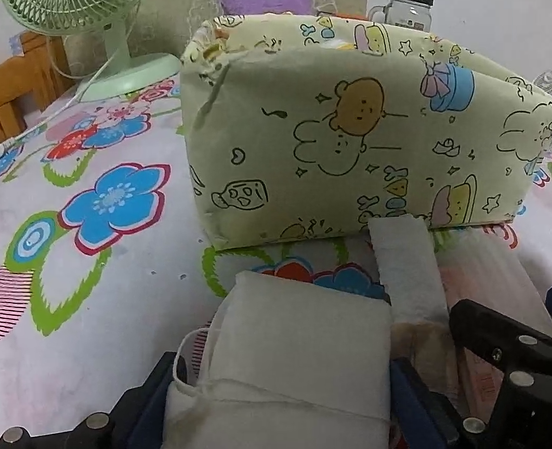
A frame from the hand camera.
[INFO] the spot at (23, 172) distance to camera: 24.5 centimetres
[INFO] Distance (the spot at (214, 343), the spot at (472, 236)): 16.2 centimetres
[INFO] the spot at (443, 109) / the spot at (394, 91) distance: 2.6 centimetres
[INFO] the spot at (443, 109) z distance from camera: 11.2 centimetres
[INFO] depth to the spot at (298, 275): 15.1 centimetres
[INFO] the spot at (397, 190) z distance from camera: 14.2 centimetres
